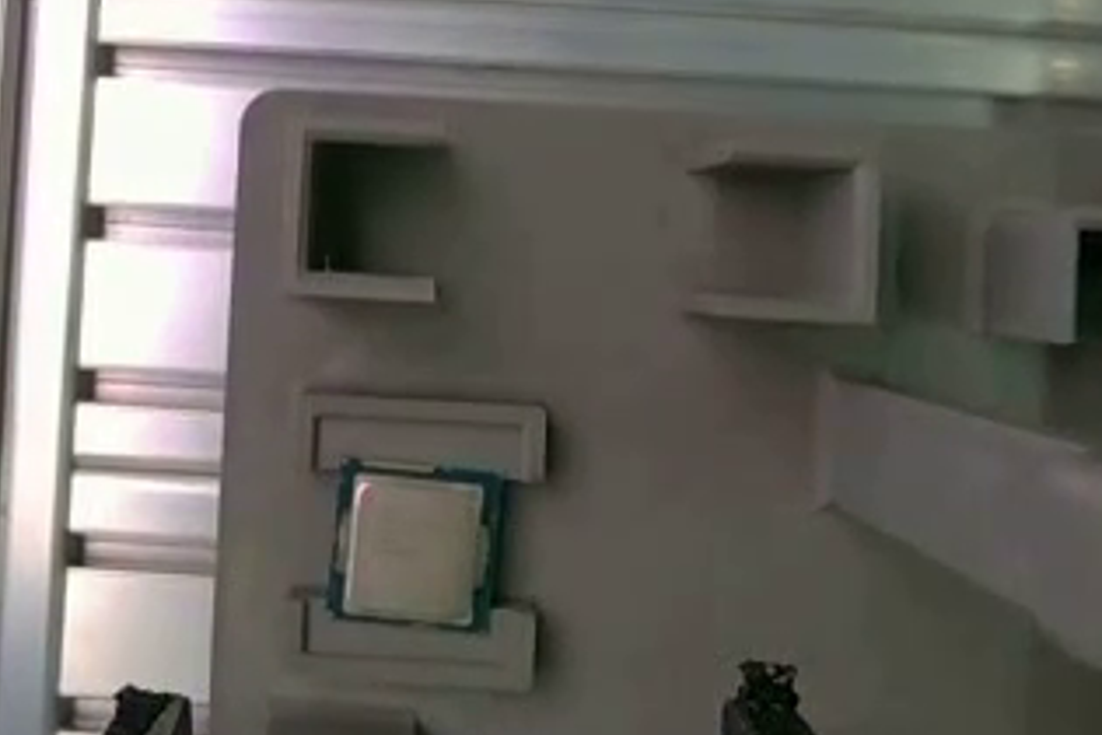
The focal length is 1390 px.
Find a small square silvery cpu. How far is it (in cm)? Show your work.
Pixel: (421, 526)
Opposite edges: (336, 538), (493, 552)
Size in the image = √((493 - 336)² + (552 - 538)²) = 158 px
Real size ≈ 3.6 cm
Depth = focal length · real size / size in the image = 1390 · 3.6 / 158 = 31.7 cm
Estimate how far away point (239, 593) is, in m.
0.330
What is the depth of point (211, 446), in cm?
33.8
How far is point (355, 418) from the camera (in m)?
0.322
